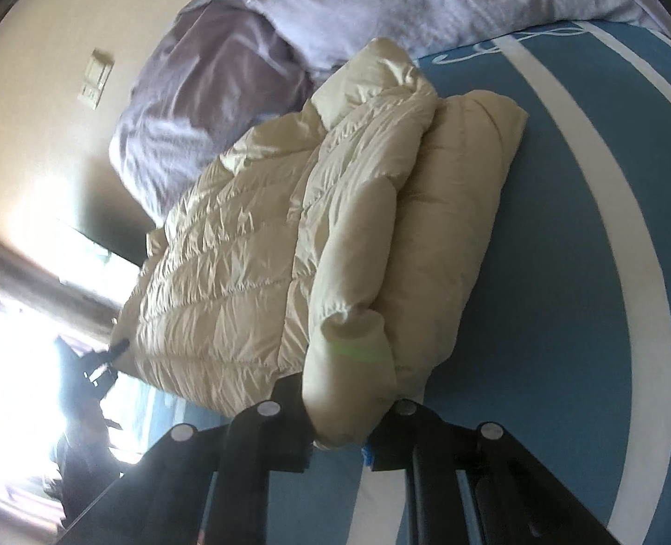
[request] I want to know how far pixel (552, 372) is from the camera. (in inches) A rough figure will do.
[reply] 4 inches, roughly.
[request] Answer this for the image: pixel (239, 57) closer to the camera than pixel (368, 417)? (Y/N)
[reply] N
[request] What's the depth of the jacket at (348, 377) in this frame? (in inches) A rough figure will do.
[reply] Approximately 3 inches.
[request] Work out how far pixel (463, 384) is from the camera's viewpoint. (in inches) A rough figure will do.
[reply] 5 inches, roughly.
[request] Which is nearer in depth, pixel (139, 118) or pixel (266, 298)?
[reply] Should be pixel (266, 298).
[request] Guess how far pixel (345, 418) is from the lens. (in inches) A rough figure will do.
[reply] Its depth is about 3 inches.
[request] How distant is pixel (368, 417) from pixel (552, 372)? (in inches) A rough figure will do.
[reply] Roughly 3 inches in a straight line.
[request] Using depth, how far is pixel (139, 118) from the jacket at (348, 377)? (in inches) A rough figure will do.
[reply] approx 25 inches
